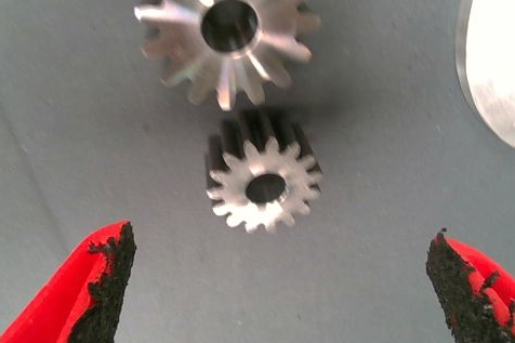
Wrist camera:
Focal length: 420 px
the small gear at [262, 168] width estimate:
1.7 inches
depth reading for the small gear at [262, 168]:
6.1 inches
